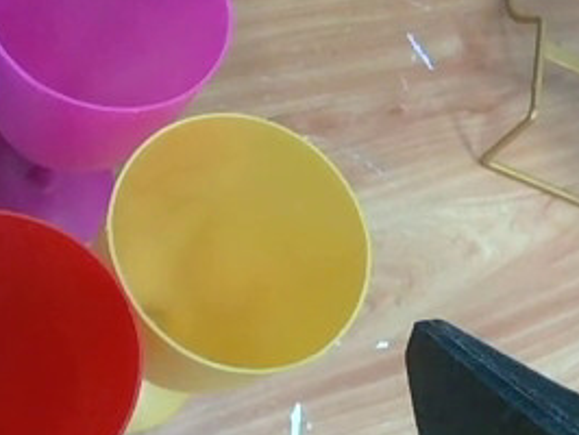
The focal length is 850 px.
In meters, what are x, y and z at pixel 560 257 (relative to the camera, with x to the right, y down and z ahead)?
(0.156, 0.024, 0.522)

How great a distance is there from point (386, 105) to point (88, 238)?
199mm

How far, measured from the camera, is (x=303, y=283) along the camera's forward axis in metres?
0.30

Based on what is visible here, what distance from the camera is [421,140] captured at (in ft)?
1.68

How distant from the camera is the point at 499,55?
55.8 cm

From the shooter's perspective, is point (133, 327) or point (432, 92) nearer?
point (133, 327)

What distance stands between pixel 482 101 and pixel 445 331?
0.42 m

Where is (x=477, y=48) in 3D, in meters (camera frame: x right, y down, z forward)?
(0.115, -0.105, 0.553)

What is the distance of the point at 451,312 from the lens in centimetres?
47.9

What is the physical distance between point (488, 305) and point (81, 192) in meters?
0.23

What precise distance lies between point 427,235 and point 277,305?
19.8cm

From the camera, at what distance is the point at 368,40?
1.709ft

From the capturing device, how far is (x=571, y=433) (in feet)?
0.32

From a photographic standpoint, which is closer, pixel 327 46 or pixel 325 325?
pixel 325 325

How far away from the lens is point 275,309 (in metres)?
0.31

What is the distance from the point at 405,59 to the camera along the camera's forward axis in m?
0.53

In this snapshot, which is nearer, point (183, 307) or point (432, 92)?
point (183, 307)

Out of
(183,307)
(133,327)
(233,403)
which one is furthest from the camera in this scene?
(233,403)

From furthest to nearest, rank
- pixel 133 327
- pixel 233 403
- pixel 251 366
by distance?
pixel 233 403
pixel 251 366
pixel 133 327

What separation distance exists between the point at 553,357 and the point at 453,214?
3.78 inches

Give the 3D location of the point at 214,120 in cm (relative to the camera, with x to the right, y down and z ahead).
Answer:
(-2.4, -3.0, 26.8)

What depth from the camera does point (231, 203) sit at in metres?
0.31

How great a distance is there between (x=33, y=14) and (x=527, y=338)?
1.060ft
